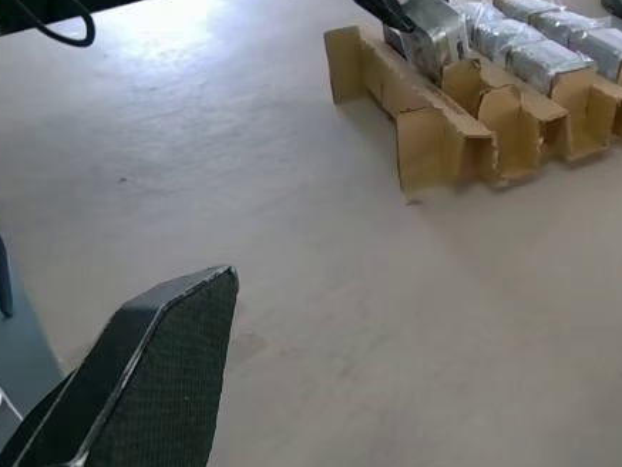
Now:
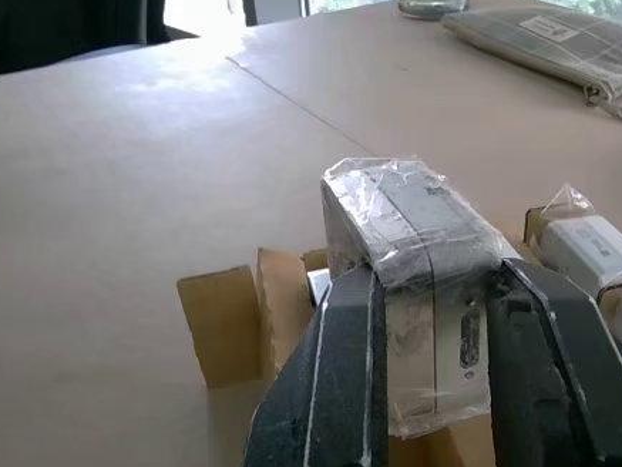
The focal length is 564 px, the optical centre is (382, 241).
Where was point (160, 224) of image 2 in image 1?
[278, 57]
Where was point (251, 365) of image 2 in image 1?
[359, 89]
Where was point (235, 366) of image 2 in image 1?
[351, 88]
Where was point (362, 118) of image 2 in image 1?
hidden
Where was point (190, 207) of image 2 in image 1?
[292, 49]
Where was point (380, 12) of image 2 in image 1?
out of view
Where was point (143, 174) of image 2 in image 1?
[253, 40]
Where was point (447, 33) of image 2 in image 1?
out of view
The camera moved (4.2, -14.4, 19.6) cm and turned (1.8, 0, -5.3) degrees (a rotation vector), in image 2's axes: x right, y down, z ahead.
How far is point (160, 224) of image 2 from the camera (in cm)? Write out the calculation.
Match in image 1: (278, 57)
Lens distortion: small
Corrected for the turn = (278, 57) rotated by (-1.8, 0, 5.3) degrees = (295, 68)
Parallax in y = 68 - 224 = -156 px
Pixels from centre = 68 - 241 = -173 px
Depth = (focal length * move down - pixels from centre * move ahead) / parallax = (564 * (-14.4) - (-173) * 19.6) / (-156) = (-8121.6 - (-3390.8)) / (-156) = -4730.8 / (-156) = 30.3 cm
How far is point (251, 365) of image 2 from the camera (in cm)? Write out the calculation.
Match in image 1: (359, 89)
Lens distortion: small
Corrected for the turn = (359, 89) rotated by (-1.8, 0, 5.3) degrees = (372, 106)
Parallax in y = 106 - 365 = -259 px
Pixels from centre = 106 - 241 = -135 px
Depth = (focal length * move down - pixels from centre * move ahead) / parallax = (564 * (-14.4) - (-135) * 19.6) / (-259) = (-8121.6 - (-2646)) / (-259) = -5475.6 / (-259) = 21.1 cm
